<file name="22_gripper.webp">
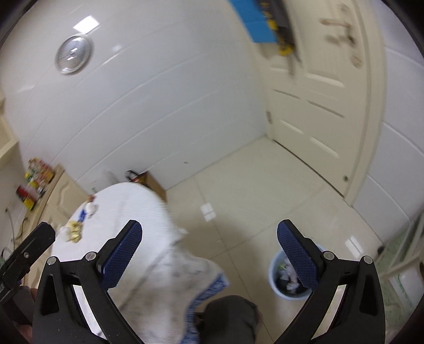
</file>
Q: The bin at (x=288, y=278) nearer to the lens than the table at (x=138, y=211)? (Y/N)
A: N
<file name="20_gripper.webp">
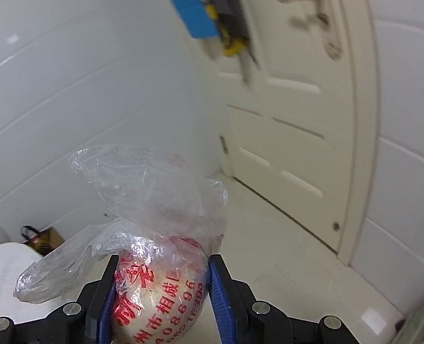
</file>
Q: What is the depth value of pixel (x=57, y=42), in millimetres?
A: 864 mm
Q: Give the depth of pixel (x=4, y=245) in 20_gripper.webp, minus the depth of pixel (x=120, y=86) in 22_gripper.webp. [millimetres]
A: -457 mm
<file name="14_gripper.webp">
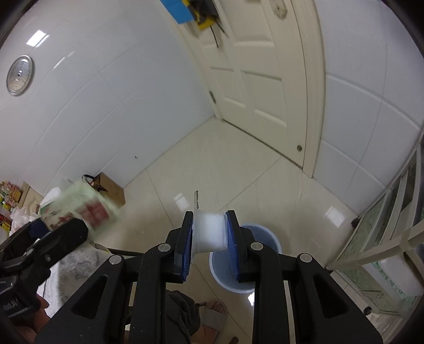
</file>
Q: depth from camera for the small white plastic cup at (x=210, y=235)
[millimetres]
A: 111 mm
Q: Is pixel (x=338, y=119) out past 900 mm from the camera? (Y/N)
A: N
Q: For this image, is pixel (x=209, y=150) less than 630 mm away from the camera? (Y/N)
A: N
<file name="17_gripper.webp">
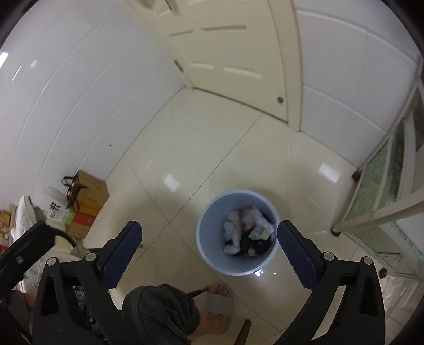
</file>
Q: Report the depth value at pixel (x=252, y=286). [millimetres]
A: 543 mm
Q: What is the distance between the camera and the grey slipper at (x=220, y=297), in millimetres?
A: 529 mm
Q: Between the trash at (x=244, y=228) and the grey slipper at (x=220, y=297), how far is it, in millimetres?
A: 321 mm
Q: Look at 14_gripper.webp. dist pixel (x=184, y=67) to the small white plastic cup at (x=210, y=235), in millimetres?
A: 1264 mm
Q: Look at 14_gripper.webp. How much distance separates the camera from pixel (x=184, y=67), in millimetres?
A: 1030 mm
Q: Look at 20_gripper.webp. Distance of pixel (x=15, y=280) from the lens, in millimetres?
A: 304 mm
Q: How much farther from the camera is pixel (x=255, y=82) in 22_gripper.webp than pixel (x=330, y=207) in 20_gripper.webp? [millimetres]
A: 207 mm
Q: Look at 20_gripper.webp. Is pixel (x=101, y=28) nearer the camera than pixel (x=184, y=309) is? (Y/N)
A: N
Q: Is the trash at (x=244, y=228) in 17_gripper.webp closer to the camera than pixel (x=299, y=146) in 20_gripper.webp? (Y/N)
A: Y
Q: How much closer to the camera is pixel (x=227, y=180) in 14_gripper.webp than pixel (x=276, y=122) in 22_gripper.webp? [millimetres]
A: 178 mm
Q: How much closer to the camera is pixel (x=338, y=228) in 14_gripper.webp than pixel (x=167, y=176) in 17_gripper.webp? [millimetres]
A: 365 mm
